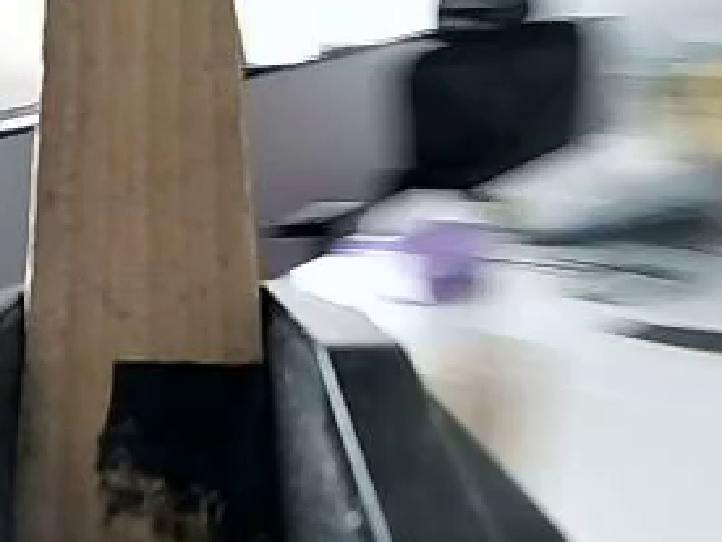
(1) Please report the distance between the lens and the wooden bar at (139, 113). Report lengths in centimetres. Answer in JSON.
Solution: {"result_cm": 9.8}
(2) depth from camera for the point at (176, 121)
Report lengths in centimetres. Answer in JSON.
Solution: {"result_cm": 9.8}
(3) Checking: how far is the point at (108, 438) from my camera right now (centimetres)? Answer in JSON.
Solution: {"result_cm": 8.2}
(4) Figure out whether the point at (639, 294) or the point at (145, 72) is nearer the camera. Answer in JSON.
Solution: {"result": "point at (145, 72)"}
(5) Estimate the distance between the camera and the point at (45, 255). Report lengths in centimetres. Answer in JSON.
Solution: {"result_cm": 8.8}
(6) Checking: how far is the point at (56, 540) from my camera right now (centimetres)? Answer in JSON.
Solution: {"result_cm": 7.8}
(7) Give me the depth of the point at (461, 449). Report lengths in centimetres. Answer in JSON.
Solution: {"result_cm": 6.8}
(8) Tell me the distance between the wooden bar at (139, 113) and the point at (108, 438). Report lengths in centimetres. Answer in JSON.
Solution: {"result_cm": 4.2}
